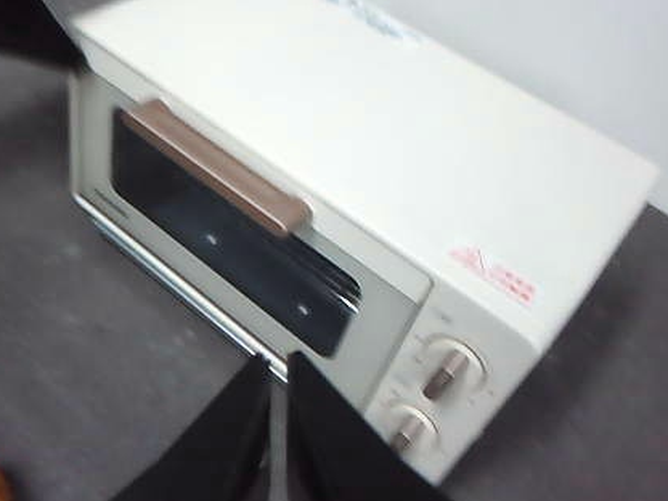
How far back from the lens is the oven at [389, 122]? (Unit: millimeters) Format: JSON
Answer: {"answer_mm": 463}
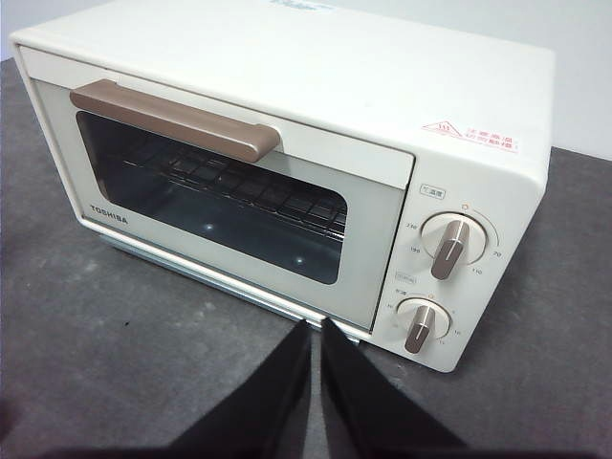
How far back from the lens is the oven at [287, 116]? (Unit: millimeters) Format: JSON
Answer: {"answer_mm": 244}
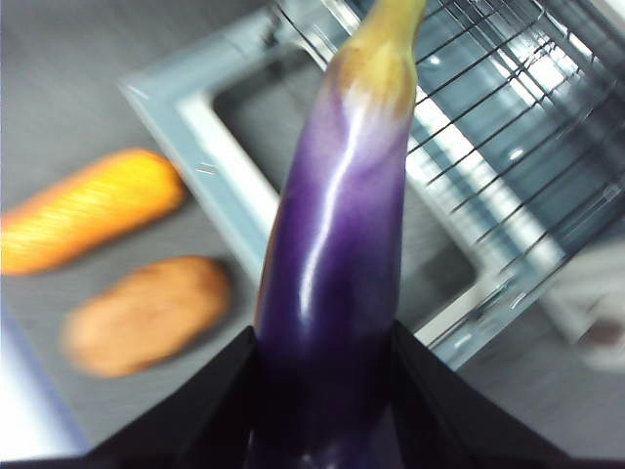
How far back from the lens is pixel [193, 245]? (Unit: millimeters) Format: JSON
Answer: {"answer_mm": 322}
